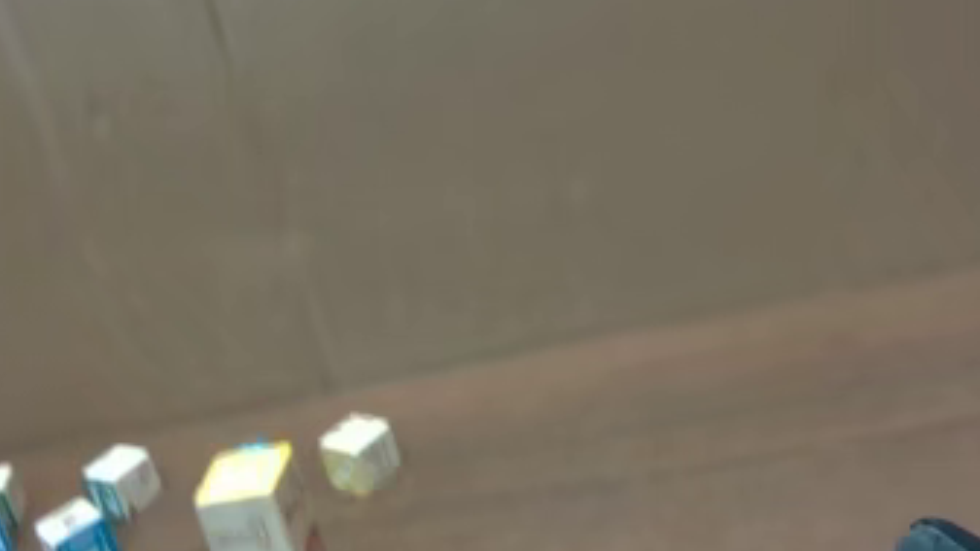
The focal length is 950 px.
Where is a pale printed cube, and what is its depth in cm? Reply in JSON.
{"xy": [252, 497], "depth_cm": 31.8}
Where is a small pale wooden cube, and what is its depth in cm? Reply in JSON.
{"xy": [357, 444], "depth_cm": 51.7}
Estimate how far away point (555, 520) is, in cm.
46.1
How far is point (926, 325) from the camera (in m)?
0.55
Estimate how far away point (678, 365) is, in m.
0.57
